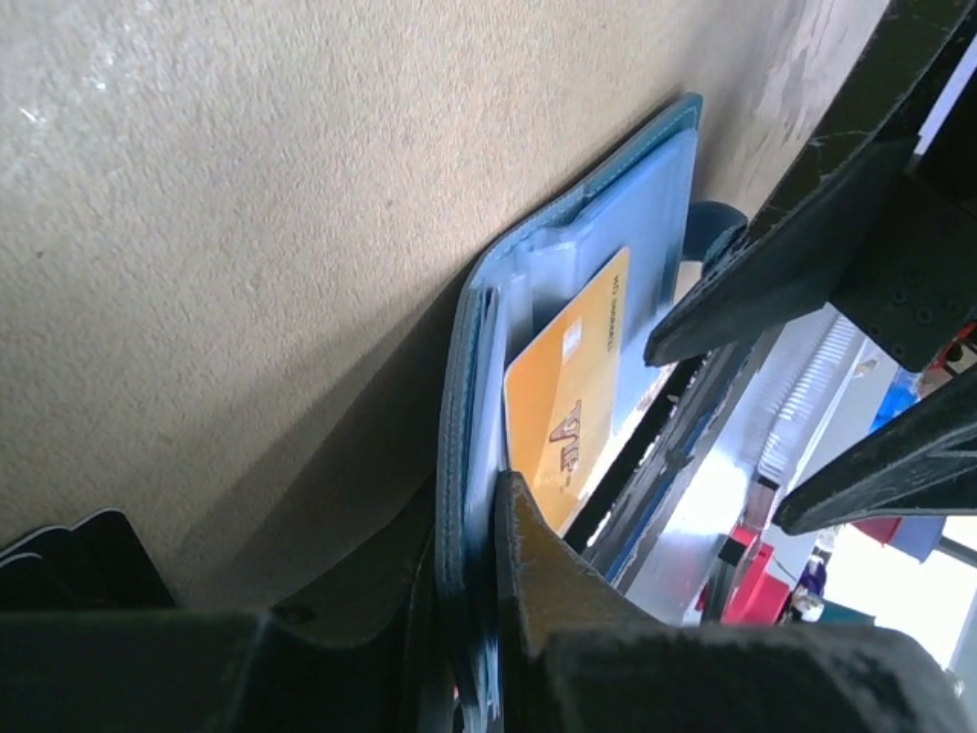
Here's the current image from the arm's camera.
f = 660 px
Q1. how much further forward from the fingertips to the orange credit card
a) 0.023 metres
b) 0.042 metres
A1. a)

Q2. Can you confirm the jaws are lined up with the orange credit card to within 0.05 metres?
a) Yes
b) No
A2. a)

